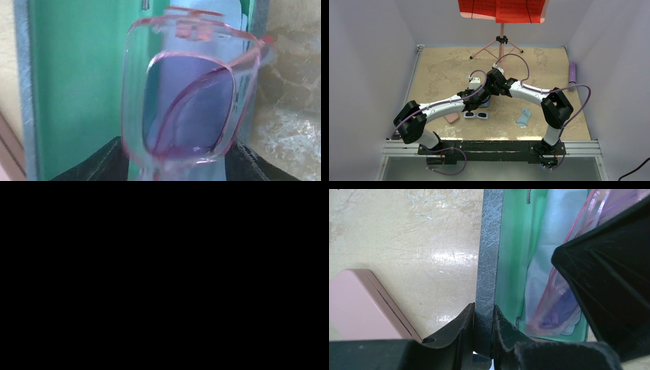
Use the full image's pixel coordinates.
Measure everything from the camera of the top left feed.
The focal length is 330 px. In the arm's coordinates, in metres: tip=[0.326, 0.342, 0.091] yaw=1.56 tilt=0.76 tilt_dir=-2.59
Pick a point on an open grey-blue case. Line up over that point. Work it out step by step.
Open grey-blue case: at (21, 71)
Going straight down, the gripper lands at: (173, 162)
Offset right in the picture ≈ -0.068 m
Offset up in the picture ≈ 0.040 m
Picture right, in the arm's axes = (cos(yaw), sin(yaw)) = (cos(1.56), sin(1.56)) = (0.011, 1.000)
Picture up, in the arm's axes = (-sin(yaw), cos(yaw)) = (-1.000, 0.011)
Move = offset right × picture right + offset up × picture up = -0.068 × (0.011, 1.000) + 0.040 × (-1.000, 0.011) = (-0.041, -0.068) m
New position = tip + move = (0.326, 0.342) + (-0.041, -0.068) = (0.285, 0.274) m
Distance to move = √((-0.041)² + (-0.068)²) = 0.079 m
Lined up already (within 0.02 m)? 0.079 ≥ 0.02, so no
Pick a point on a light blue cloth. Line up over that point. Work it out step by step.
Light blue cloth: at (207, 3)
Going straight down, the gripper lands at: (173, 162)
Offset right in the picture ≈ 0.004 m
Offset up in the picture ≈ 0.072 m
Picture right, in the arm's axes = (cos(yaw), sin(yaw)) = (cos(1.56), sin(1.56)) = (0.011, 1.000)
Picture up, in the arm's axes = (-sin(yaw), cos(yaw)) = (-1.000, 0.011)
Move = offset right × picture right + offset up × picture up = 0.004 × (0.011, 1.000) + 0.072 × (-1.000, 0.011) = (-0.072, 0.005) m
New position = tip + move = (0.326, 0.342) + (-0.072, 0.005) = (0.254, 0.347) m
Distance to move = √((-0.072)² + 0.005²) = 0.072 m
Lined up already (within 0.02 m)? 0.072 ≥ 0.02, so no
